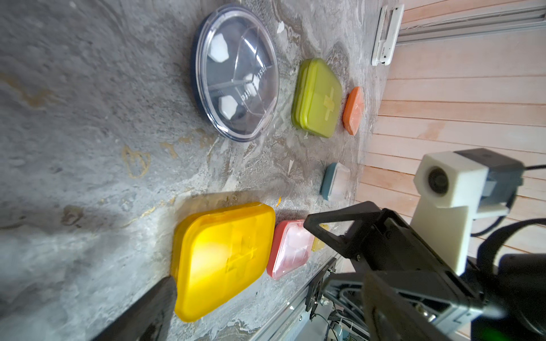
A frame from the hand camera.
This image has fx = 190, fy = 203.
(1) Say which is more distant from the camera: the dark round pillbox @ (237, 73) or the lime-green pillbox @ (318, 98).
Solution: lime-green pillbox
(2) Which is closest to the camera between the spot at (403, 87) and the spot at (45, 203)?
Solution: spot at (45, 203)
(3) What distance is the spot at (153, 187) from the camera at (centimetres)?
Solution: 11.1
(4) Hey, which is nearer the camera, the spot at (254, 289) or the spot at (153, 190)?
Solution: spot at (153, 190)
(5) How far does the spot at (58, 98) lie from the point of view of this shot (centimetres)?
Solution: 7.5
(6) Tell me how far into the scene the spot at (91, 71) sits, measured from the camera. Report lengths in centimetres.
Solution: 8.0
